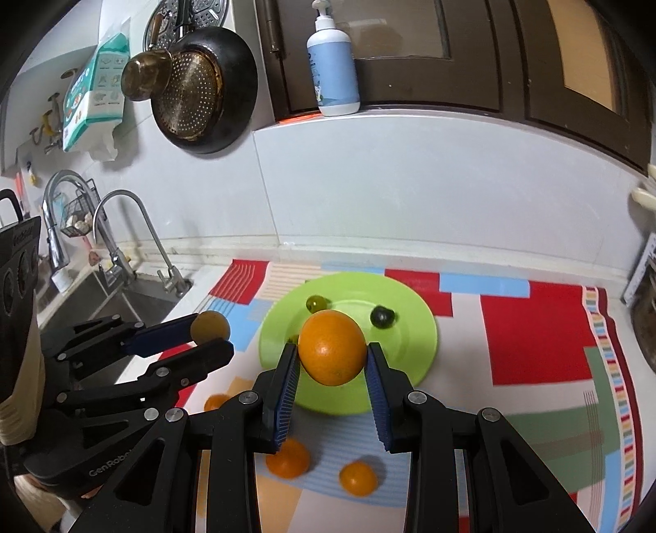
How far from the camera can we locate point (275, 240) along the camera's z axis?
1.417 feet

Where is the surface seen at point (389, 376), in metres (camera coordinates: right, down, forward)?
(0.021, 0.034, 0.086)

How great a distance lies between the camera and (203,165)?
0.365 meters

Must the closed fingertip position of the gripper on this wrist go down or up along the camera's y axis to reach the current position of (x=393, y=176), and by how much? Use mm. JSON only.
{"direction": "up", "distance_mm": 176}

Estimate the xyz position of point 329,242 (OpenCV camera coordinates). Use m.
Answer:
(-0.003, -0.063, 0.402)

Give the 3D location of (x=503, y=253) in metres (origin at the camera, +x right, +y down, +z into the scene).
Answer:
(0.260, -0.043, 0.317)

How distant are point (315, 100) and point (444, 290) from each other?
1.139 ft

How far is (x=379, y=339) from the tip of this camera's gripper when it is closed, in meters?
0.178

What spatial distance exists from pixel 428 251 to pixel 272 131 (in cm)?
28.6

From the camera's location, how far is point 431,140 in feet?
0.847

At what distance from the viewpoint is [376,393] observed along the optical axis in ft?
0.284

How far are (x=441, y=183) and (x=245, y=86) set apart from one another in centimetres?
29.4

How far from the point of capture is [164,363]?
100 mm

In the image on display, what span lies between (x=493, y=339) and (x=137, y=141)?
72.6 centimetres

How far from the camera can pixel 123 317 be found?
43.2 cm

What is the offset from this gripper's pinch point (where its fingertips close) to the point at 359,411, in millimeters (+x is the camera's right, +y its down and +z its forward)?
(25, 85, 86)

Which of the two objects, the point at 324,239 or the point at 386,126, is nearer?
the point at 386,126

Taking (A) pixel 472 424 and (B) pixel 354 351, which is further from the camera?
(B) pixel 354 351

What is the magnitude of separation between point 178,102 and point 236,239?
0.280m

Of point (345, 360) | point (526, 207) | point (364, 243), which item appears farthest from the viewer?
point (364, 243)

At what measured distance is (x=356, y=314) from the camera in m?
0.332

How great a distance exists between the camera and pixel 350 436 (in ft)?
0.694

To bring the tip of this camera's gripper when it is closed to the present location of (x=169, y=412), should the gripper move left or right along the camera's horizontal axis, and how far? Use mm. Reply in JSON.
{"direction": "left", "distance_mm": 52}

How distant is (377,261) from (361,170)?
0.139 m

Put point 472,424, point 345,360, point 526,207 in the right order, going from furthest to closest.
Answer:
1. point 526,207
2. point 345,360
3. point 472,424

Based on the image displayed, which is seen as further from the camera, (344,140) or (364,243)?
(364,243)

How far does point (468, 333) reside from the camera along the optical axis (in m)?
0.284
